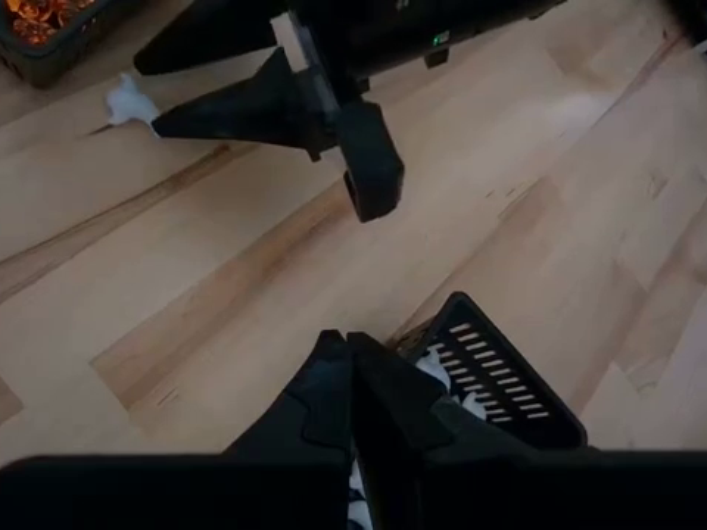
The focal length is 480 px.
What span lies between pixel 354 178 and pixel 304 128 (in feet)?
0.201

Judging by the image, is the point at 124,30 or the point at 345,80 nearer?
the point at 345,80

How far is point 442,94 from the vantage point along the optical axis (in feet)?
1.187

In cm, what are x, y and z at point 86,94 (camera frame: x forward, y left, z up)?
(23.1, 13.6, 8.7)

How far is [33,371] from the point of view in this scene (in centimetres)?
19.2

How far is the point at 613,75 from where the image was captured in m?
0.489

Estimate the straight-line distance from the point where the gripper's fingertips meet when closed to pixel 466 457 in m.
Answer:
0.060

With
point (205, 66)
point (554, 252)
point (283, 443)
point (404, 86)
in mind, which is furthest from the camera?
point (554, 252)

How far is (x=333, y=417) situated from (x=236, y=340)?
18.5 cm

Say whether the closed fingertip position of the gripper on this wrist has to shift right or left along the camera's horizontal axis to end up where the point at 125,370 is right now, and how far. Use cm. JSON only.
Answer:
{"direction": "left", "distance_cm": 10.5}

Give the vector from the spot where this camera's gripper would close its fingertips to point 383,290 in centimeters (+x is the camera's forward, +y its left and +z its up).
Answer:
(18.2, -1.7, 0.4)

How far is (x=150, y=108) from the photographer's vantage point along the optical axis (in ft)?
0.809

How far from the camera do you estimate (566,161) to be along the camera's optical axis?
41.6 centimetres

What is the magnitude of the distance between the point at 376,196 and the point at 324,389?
0.435ft

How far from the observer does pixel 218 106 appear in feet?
0.707

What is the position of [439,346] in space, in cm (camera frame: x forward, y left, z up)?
(28.1, -4.9, -4.7)

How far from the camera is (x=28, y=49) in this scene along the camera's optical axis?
0.656 feet

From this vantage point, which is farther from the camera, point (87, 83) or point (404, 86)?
point (404, 86)

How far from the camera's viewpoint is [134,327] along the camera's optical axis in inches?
8.54

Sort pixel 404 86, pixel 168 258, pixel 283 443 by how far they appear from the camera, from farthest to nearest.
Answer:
pixel 404 86 > pixel 168 258 > pixel 283 443

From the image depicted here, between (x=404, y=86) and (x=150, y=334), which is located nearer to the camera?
(x=150, y=334)

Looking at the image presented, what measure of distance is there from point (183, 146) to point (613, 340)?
0.346 metres

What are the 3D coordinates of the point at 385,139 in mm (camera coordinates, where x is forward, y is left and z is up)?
(188, -12, 49)

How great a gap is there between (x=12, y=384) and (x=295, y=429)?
0.188m

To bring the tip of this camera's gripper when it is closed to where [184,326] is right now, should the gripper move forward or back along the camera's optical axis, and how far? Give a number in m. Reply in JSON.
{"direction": "forward", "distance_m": 0.119}

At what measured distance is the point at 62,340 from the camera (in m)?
0.201

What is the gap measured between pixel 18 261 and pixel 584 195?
0.407 m
